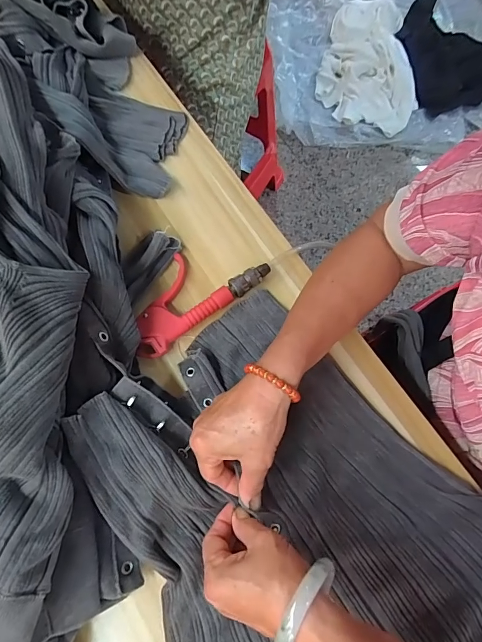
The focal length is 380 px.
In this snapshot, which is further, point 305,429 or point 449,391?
point 449,391

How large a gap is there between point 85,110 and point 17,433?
390mm

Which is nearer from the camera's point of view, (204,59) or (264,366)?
(264,366)

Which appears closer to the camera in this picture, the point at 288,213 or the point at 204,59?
the point at 204,59

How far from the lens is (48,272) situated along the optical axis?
0.336m

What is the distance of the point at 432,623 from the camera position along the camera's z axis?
1.076ft

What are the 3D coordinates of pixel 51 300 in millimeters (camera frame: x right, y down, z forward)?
(-160, -17, 330)

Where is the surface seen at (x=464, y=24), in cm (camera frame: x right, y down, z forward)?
(92.6, -123.0, 159.6)

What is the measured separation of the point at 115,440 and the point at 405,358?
36.2cm

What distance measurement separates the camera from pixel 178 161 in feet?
1.678

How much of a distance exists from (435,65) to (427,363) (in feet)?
4.696

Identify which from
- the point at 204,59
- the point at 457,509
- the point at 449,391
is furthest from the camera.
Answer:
the point at 204,59

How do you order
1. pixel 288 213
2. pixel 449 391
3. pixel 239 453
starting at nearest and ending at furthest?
1. pixel 239 453
2. pixel 449 391
3. pixel 288 213

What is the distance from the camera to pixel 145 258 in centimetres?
43.7

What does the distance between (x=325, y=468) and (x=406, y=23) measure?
182.5cm

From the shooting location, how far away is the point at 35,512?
29.8cm

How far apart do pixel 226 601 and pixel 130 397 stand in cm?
18.7

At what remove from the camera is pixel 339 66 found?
4.734 ft

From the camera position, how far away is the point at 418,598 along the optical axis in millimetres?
336

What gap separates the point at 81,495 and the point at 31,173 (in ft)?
0.990

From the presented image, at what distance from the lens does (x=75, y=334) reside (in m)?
0.343

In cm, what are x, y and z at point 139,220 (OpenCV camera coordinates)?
(-12.6, -12.5, 48.5)

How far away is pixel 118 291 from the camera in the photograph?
1.262 ft
